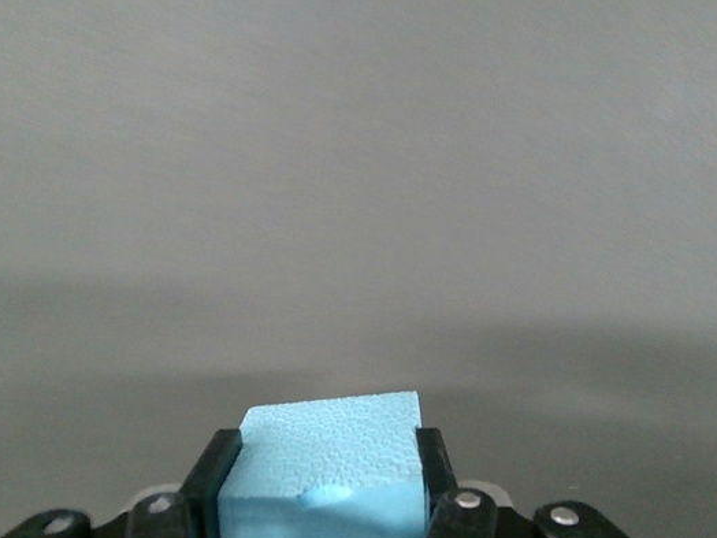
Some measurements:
> depth from camera for the surface at [442, 91]
In cm, please. No need to be exact.
In this image, the depth of the surface at [442, 91] is roughly 26 centimetres.
> Compare the surface at [412, 504] with the surface at [215, 355]: which one is closer to the camera?
Comparing how far the surface at [412, 504] and the surface at [215, 355] are from the camera, the nearer is the surface at [412, 504].
> Estimate depth: the surface at [307, 245]. In cm, please. No need to be exact.
The distance from the camera to the surface at [307, 245] is 27 centimetres.
> In this photo, does the surface at [212, 4] lie less than 50 centimetres from the point the shot was taken from? Answer yes or no.
yes
> Could you estimate how far the surface at [312, 218] is from the camera? In cm, please. No need to be exact.
From the lens, the surface at [312, 218] is about 27 centimetres away.
> From this vantage point, how far off is the surface at [584, 174]? In cm, please. No need to be exact.
The surface at [584, 174] is at a depth of 26 centimetres.
> How distant is the surface at [442, 91] from the surface at [412, 504]? In cm, please. No need to be exact.
The distance separating the surface at [412, 504] and the surface at [442, 91] is roughly 20 centimetres.
